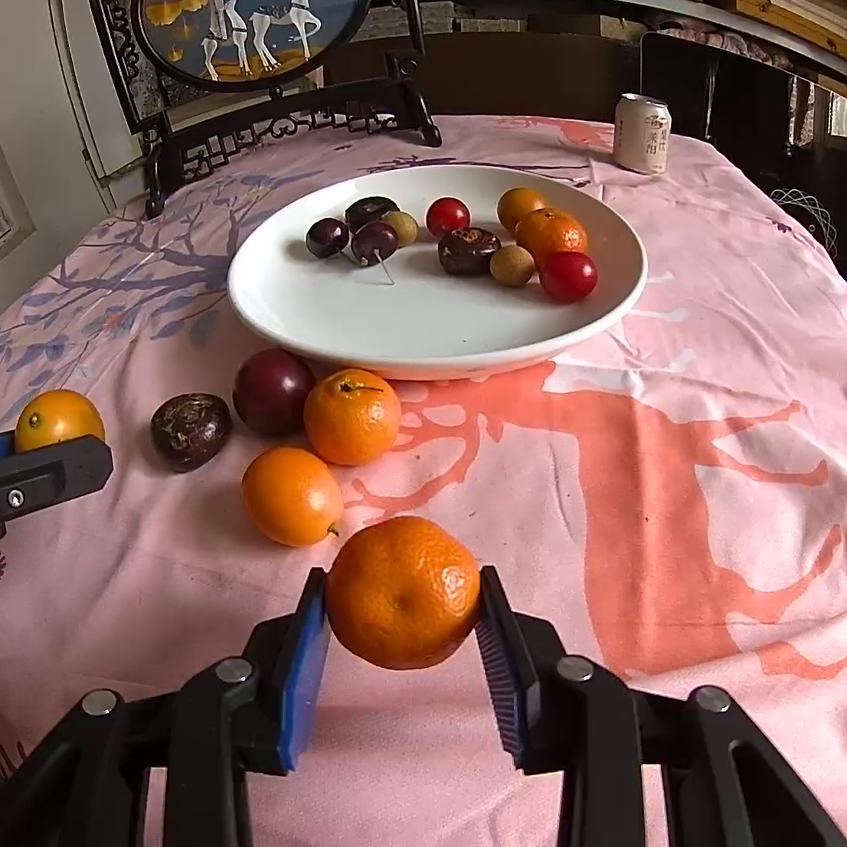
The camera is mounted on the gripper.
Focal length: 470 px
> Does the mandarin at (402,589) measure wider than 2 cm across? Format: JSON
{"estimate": true}
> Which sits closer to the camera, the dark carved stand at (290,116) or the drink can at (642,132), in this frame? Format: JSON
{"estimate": "drink can"}
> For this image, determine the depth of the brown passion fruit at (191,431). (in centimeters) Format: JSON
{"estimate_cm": 20.1}
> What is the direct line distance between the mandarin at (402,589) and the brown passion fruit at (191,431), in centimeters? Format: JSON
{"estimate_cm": 14.6}
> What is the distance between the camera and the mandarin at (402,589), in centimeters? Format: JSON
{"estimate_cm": 10.1}
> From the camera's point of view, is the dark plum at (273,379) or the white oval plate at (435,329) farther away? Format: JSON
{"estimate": "white oval plate"}
